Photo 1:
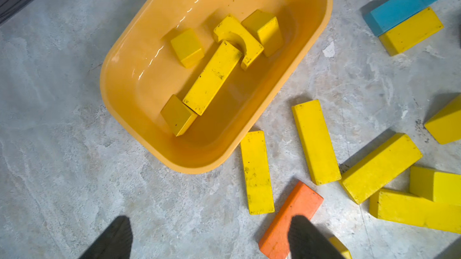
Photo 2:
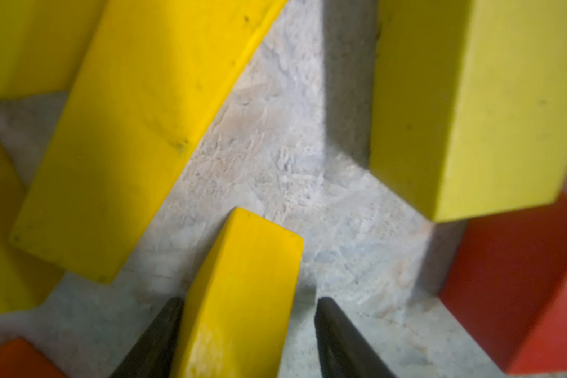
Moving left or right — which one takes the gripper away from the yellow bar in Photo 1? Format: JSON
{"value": "left"}
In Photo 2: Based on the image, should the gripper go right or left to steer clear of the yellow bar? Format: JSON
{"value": "right"}
